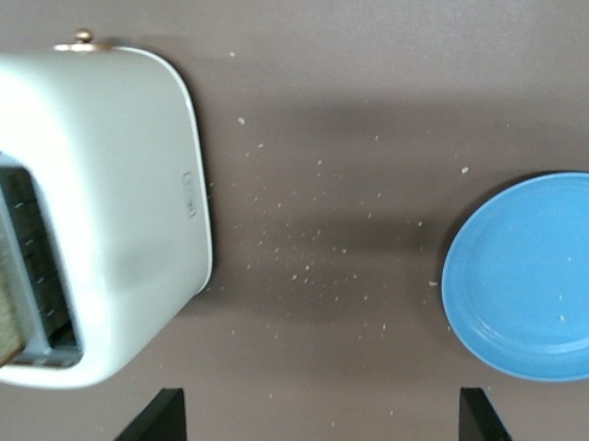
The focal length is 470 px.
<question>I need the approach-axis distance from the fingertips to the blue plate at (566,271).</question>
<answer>~241 mm</answer>
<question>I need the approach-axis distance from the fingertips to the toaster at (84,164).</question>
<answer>~114 mm</answer>
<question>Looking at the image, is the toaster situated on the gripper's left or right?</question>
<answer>left</answer>
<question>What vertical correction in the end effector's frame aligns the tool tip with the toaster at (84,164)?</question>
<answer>up by 87 mm</answer>
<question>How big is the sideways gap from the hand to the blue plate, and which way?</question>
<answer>right by 196 mm</answer>
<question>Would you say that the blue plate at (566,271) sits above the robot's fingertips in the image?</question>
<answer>yes</answer>
